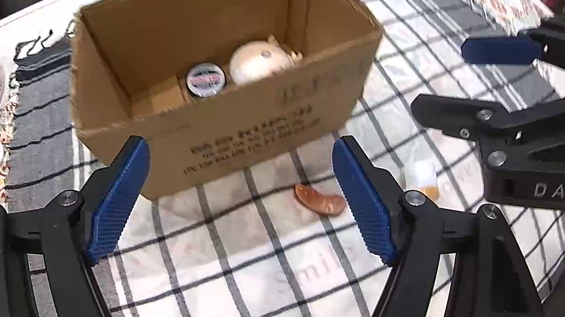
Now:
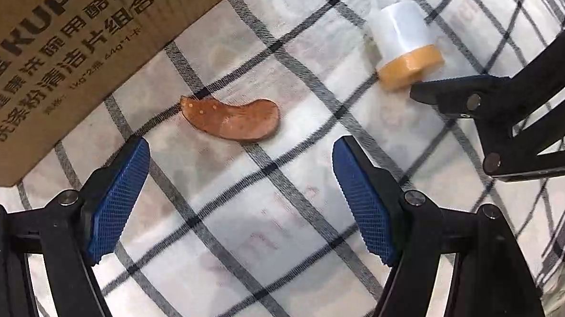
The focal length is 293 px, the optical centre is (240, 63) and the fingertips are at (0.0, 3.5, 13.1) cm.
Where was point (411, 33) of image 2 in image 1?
[427, 177]
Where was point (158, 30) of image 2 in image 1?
[289, 141]
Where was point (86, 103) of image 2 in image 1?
[231, 168]
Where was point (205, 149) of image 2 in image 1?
[298, 213]
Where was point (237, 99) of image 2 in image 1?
[324, 191]
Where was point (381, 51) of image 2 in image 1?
[407, 184]
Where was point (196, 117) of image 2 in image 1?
[301, 195]
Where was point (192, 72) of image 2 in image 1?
[302, 170]
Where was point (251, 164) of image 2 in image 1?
[321, 227]
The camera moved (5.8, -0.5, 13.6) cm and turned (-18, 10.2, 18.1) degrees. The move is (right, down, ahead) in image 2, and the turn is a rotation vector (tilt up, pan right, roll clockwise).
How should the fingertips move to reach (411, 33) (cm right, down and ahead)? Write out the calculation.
Same point in image 1: (427, 177)
Lens distortion: too large to triangulate
Depth: about 13.5 cm
Right of the camera: about 9.0 cm
Down from the camera: about -1.6 cm
From the fingertips = (right, down, depth) - fingertips = (9.0, -1.6, 13.5) - (0.0, 3.5, 13.1) = (9.0, -5.1, 0.4) cm
Between the fingers? no
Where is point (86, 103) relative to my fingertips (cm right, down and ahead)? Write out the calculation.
Same point in image 1: (231, 168)
Lens distortion: too large to triangulate
Depth: about 16.1 cm
Right of the camera: about -9.4 cm
Down from the camera: about 2.4 cm
From the fingertips = (right, down, depth) - fingertips = (-9.4, 2.4, 16.1) - (0.0, 3.5, 13.1) = (-9.4, -1.1, 3.0) cm
Between the fingers? no
